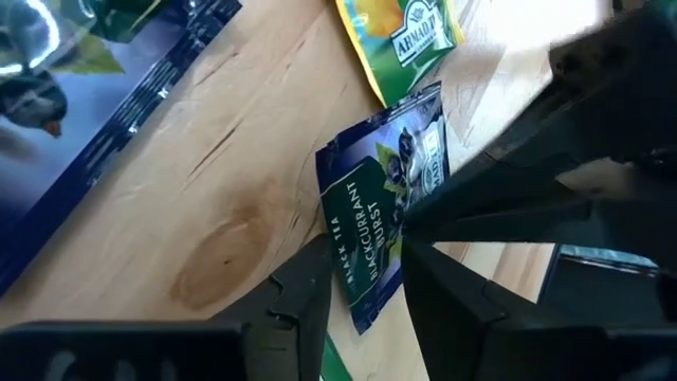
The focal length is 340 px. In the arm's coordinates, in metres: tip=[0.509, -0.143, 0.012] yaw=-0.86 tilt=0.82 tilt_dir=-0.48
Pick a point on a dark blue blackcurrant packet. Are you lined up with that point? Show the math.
Dark blue blackcurrant packet: pixel (383, 201)
Going straight down, the gripper lands at: (371, 252)
Error right in the picture ≈ 0.004 m
Error up in the picture ≈ 0.016 m
Picture right, in the arm's axes = (cos(yaw), sin(yaw)) = (cos(-0.86), sin(-0.86)) = (0.652, -0.758)
Picture up, in the arm's axes = (-sin(yaw), cos(yaw)) = (0.758, 0.652)
Move = error right · picture right + error up · picture up = 0.004 · (0.652, -0.758) + 0.016 · (0.758, 0.652) = (0.015, 0.007) m
Target = tip + move = (0.509, -0.143) + (0.015, 0.007) = (0.524, -0.136) m
Distance to move = √(0.015² + 0.007²) = 0.017 m
Lined up (within 0.02 m)? 0.017 < 0.02, so yes
